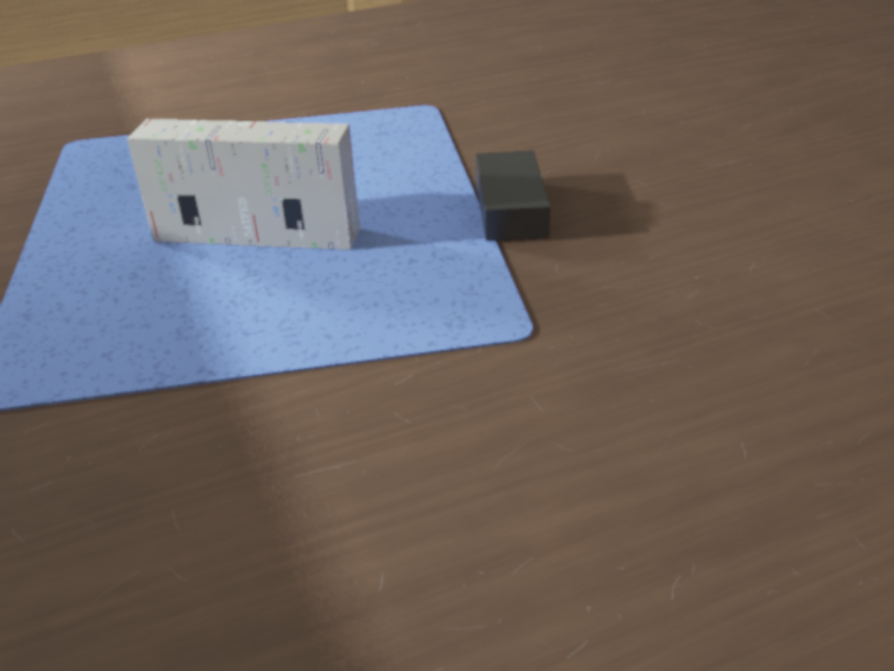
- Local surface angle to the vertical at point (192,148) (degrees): 0°
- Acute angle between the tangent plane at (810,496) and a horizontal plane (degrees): 0°
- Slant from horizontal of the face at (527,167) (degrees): 0°
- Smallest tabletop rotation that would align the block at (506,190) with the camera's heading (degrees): 1°
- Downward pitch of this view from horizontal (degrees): 36°
